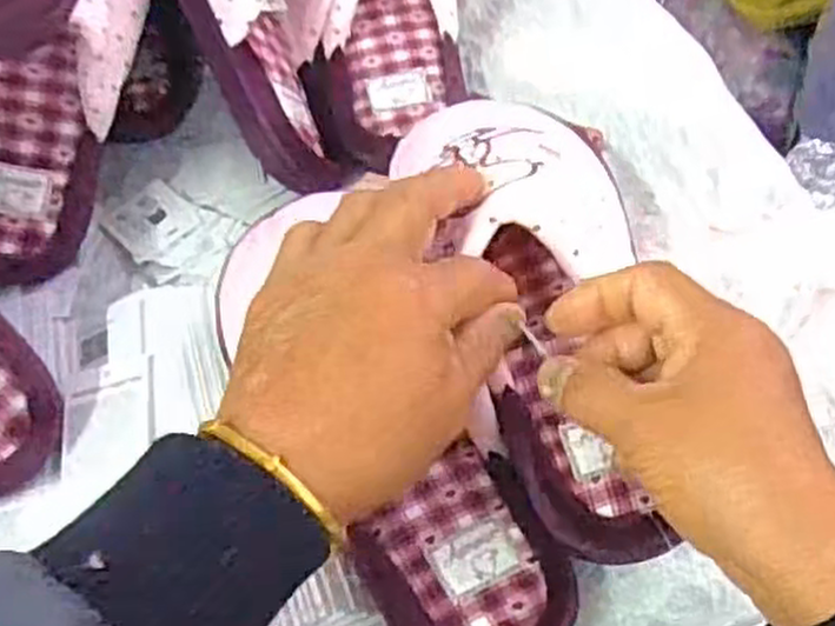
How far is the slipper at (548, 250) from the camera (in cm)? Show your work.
Edges: (478, 98), (624, 565)
Physical size parallel to the image plane ≈ 21.1 cm
Apparent size = sqrt((624 - 478)^2 + (565 - 98)^2) = 489 px
Focal length ≈ 940 px
Depth = focal length * physical size / apparent size = 940 * 21.1 / 489 = 40.6 cm
